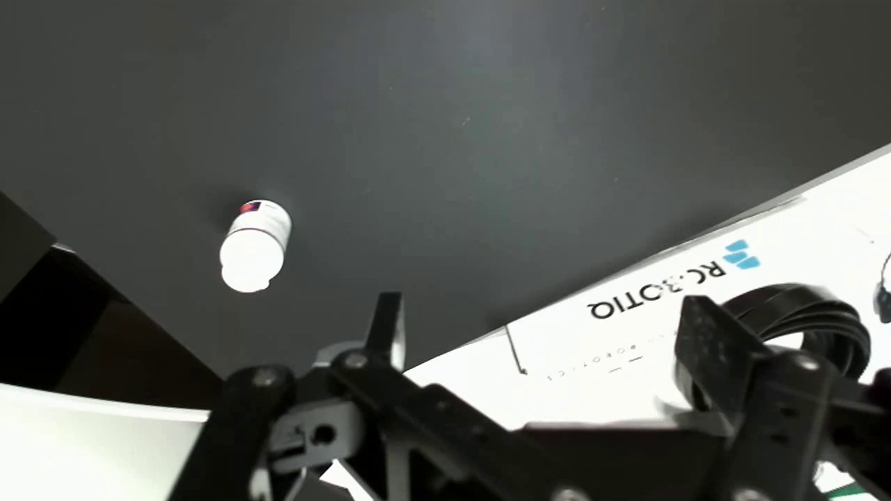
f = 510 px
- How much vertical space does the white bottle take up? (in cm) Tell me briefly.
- The white bottle stands 10.0 cm high.
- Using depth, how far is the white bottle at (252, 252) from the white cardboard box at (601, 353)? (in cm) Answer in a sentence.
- The estimated distance from the white cardboard box at (601, 353) to the white bottle at (252, 252) is 40.5 cm.
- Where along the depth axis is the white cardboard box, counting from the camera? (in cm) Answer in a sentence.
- The distance from the camera to the white cardboard box is 60.6 cm.
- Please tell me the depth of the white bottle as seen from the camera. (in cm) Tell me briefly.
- The white bottle sits 47.2 cm from the camera.
